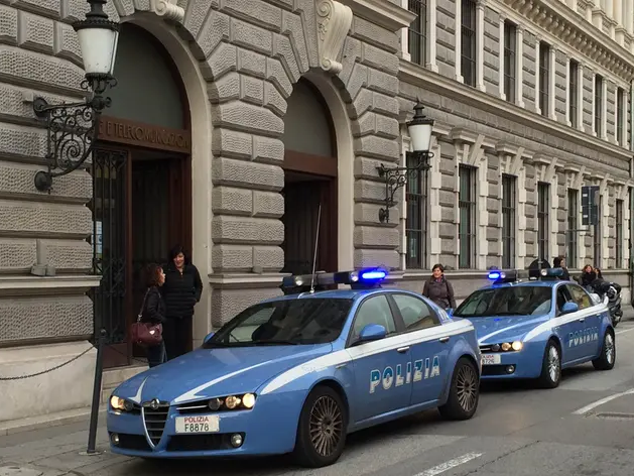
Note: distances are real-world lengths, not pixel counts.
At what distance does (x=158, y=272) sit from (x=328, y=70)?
564cm

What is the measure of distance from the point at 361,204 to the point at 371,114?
1.68 m

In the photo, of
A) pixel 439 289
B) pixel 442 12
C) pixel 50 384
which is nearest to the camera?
pixel 50 384

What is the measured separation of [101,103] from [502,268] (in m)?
17.0

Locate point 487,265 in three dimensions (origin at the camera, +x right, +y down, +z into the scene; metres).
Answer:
(4.41, 0.72, 23.96)

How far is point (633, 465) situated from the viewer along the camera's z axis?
7.80 metres

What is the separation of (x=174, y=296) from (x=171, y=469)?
4.27 meters

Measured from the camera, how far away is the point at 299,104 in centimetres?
1631

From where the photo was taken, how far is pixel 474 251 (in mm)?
23654

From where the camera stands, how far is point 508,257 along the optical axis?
25628mm

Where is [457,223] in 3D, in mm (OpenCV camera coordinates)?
(3374, -352, 22293)

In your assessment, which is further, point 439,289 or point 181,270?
point 439,289

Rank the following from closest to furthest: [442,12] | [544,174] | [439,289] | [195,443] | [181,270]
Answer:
1. [195,443]
2. [181,270]
3. [439,289]
4. [442,12]
5. [544,174]

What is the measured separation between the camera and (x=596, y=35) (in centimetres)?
3082

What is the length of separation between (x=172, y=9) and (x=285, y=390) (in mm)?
6660

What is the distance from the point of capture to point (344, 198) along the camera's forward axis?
16931 millimetres

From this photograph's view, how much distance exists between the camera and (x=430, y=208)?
69.9 ft

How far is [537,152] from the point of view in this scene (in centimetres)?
2685

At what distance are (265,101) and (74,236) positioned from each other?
4404 millimetres

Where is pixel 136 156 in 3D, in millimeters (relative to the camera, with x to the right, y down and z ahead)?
(-2627, -1182, 13582)

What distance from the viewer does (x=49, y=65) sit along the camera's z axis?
10559 millimetres

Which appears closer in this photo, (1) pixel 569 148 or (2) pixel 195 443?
(2) pixel 195 443

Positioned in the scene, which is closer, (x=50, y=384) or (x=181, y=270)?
(x=50, y=384)
